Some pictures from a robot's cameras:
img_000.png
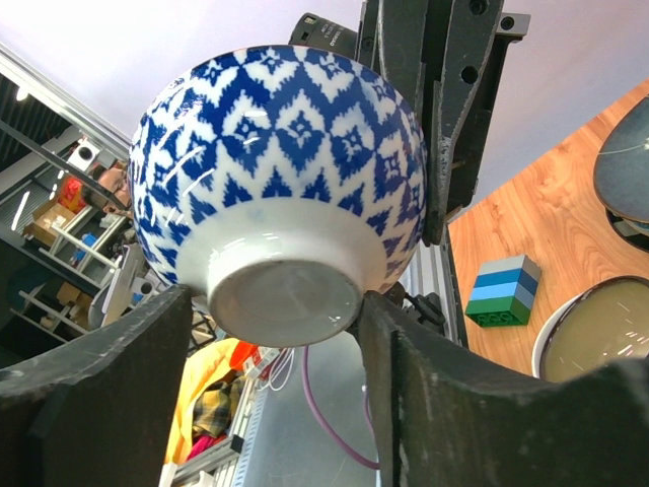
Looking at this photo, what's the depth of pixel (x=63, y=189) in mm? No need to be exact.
about 4037mm

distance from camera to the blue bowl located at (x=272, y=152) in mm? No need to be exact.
about 118mm

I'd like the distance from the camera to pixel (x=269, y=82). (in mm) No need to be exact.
about 121mm

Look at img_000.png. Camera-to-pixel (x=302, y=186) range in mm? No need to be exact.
about 121mm

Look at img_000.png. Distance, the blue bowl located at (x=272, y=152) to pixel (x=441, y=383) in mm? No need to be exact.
about 75mm

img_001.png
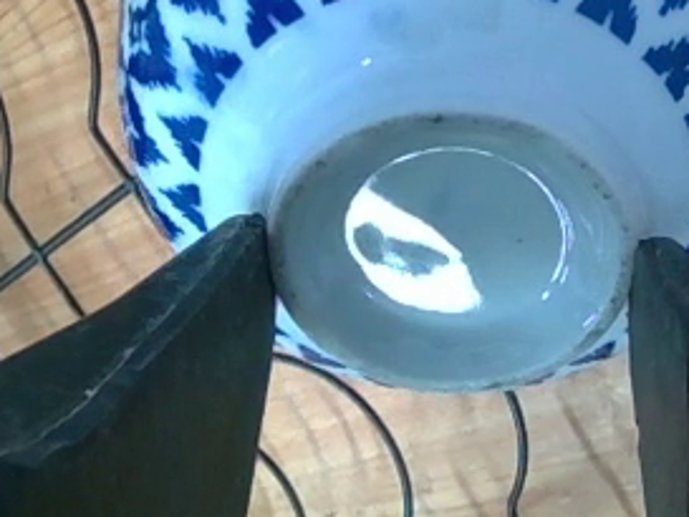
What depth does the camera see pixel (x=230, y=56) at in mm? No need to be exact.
about 142mm

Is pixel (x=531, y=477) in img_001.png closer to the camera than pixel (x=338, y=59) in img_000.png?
no

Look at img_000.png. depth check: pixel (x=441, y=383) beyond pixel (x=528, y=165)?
no

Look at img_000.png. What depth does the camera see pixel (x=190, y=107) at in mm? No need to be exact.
about 123mm

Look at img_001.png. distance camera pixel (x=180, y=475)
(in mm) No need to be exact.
about 113mm

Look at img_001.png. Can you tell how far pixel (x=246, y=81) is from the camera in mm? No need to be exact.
about 141mm

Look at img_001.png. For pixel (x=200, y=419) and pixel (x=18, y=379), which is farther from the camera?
pixel (x=200, y=419)

